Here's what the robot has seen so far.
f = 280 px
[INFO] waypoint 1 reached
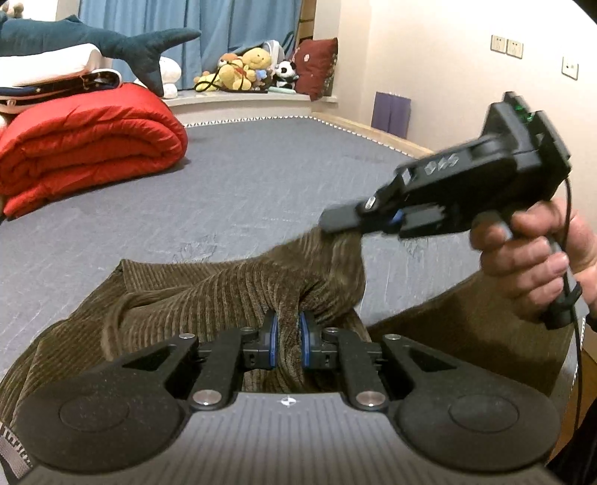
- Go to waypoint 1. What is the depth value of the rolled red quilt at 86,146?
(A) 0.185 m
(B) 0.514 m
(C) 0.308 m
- B
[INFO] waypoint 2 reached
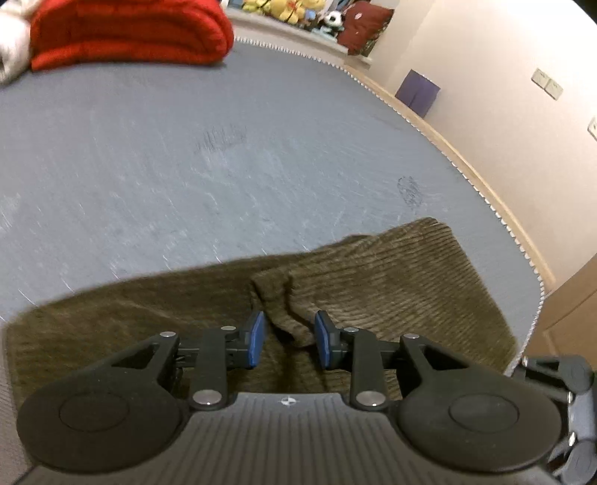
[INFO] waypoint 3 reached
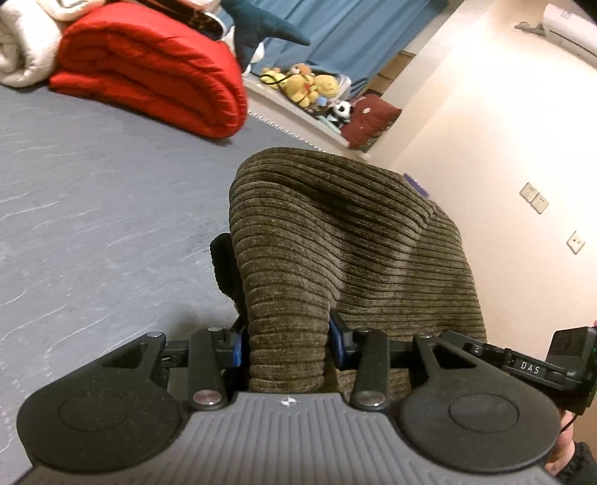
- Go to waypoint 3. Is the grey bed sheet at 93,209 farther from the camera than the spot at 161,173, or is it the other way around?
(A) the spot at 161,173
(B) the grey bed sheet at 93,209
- A
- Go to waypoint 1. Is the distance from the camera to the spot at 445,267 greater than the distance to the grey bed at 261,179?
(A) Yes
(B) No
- B
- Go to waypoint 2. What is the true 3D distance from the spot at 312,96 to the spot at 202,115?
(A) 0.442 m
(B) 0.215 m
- A
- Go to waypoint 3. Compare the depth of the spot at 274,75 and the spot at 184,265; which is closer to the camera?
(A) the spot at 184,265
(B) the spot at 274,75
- A
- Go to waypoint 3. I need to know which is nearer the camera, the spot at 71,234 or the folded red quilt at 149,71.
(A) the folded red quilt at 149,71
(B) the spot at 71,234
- B
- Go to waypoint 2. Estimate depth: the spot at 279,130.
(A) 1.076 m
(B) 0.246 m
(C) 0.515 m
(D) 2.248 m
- C
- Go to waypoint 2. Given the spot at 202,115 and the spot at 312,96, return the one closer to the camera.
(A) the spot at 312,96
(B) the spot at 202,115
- B
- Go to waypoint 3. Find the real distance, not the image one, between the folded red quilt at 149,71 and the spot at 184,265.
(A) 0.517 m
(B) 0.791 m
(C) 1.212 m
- A
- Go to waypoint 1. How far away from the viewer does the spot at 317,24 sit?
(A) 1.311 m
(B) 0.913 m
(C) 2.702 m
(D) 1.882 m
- A
